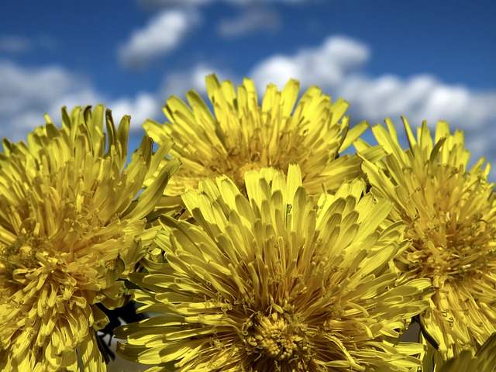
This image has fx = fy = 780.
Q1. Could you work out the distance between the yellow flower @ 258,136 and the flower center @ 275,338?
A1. Looks like 1.6 inches.

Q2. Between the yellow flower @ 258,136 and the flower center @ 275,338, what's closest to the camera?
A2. The flower center sits closer.

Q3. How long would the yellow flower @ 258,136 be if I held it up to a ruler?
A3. 1.5 inches end to end.

